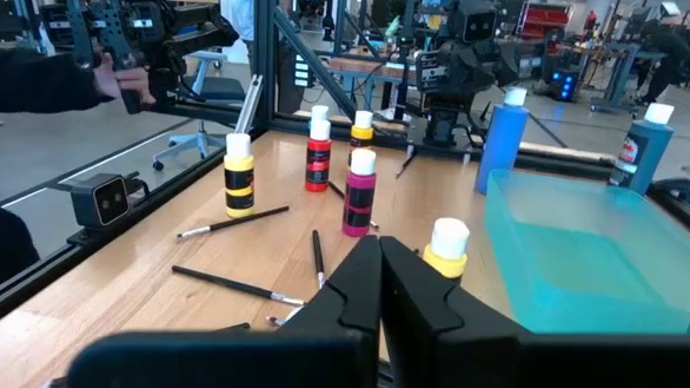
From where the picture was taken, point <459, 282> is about 310 millimeters away.
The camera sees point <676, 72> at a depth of 4234 millimeters.
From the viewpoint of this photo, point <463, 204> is 563 millimeters away.
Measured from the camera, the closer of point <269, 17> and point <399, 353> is point <399, 353>.
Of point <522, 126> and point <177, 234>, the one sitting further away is point <522, 126>.
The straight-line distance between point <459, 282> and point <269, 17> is 612 millimeters.
